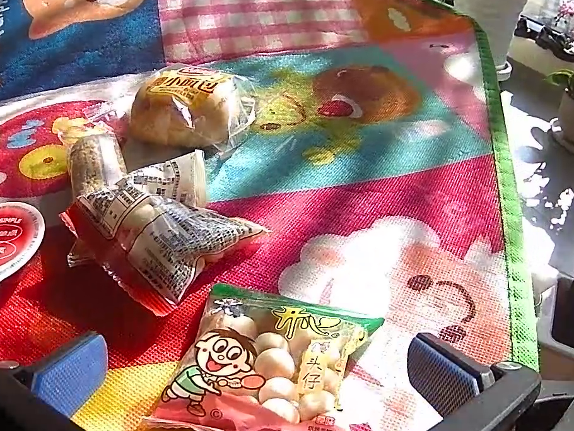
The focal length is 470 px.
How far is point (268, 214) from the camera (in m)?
0.25
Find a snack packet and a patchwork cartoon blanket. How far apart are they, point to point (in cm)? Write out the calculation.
Snack packet: at (190, 106), depth ≈ 27.7 cm
Patchwork cartoon blanket: at (372, 161), depth ≈ 28.4 cm
Gap across the image ≈ 11.6 cm
Depth gap = 28.4 − 27.7 = 0.7 cm
Straight-line distance = √(gap across the image² + depth gap²) = √(11.6² + 0.7²) = 11.6 cm
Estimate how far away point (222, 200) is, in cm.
25.7
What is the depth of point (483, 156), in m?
0.28
